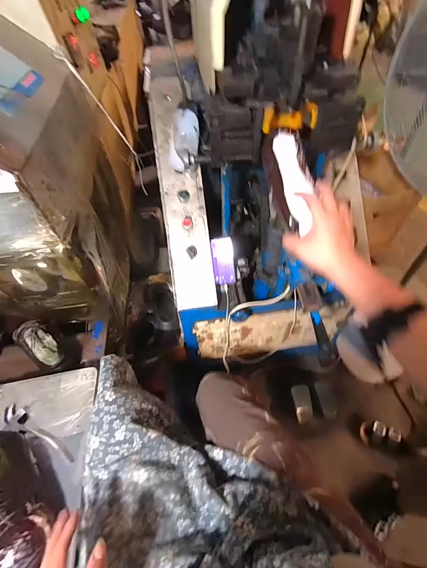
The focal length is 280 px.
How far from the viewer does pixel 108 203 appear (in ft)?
2.58

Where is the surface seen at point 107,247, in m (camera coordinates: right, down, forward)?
(-0.291, -0.103, 0.767)

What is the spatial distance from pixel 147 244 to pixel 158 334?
0.51 metres

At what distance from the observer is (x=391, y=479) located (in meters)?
1.07

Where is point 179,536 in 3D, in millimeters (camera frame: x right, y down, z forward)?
(-53, 392, 466)

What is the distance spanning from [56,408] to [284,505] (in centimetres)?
47.2

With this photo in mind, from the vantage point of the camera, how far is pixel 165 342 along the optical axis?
4.020ft

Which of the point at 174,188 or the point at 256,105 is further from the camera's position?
the point at 174,188

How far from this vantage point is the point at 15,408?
1.997 ft

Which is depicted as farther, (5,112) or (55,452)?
(55,452)

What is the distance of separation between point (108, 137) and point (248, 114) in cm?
52.6

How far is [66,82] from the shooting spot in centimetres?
62.5

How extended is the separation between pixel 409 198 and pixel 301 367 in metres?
0.84

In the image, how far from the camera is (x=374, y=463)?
44.99 inches

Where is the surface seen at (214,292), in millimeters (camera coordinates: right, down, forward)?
(3, 22, 891)

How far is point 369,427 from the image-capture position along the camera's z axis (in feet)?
3.99

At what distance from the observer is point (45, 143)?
49.3cm

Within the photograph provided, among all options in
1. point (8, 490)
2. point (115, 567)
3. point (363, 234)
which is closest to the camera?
point (115, 567)

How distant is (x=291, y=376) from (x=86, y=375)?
90.7 centimetres

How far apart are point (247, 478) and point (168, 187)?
762 mm

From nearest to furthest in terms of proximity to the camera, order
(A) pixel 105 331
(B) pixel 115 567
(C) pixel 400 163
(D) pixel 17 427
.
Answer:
(B) pixel 115 567 < (D) pixel 17 427 < (A) pixel 105 331 < (C) pixel 400 163

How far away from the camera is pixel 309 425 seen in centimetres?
118.9

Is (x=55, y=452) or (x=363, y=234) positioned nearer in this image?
(x=55, y=452)
